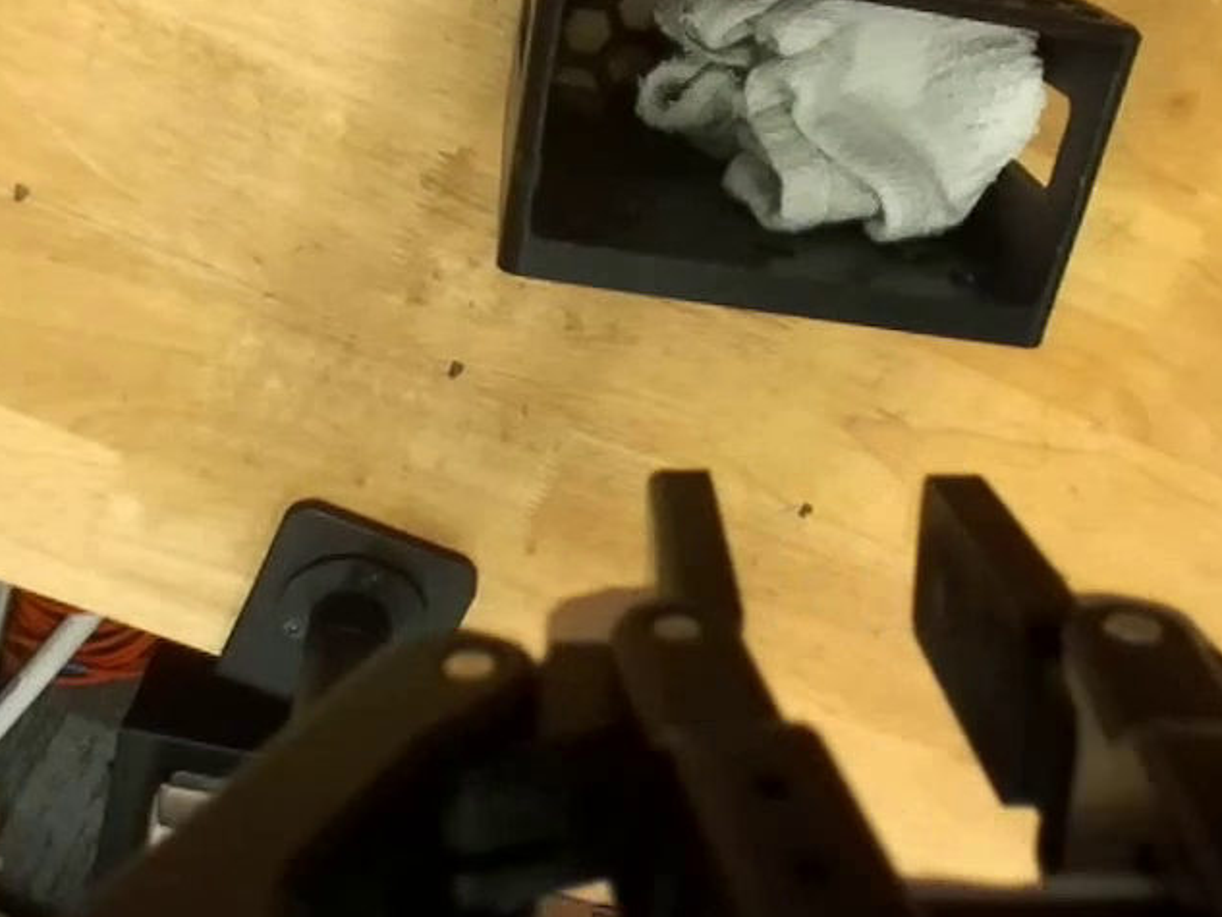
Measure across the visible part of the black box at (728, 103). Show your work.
Real span ≈ 13.8 cm
Endpoints: (514, 70), (1098, 160)
Span in pixels = √((1098 − 514)² + (160 − 70)²) = 591 px
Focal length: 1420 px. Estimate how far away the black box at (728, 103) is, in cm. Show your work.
Distance = focal length × real span / span in pixels = 1420 × 13.8 / 591 = 33.2 cm
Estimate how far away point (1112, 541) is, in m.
0.530
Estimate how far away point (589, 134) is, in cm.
43.1
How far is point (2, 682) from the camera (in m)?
1.545
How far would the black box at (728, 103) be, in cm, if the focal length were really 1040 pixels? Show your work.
Distance = focal length × real span / span in pixels = 1040 × 13.8 / 591 = 24.3 cm
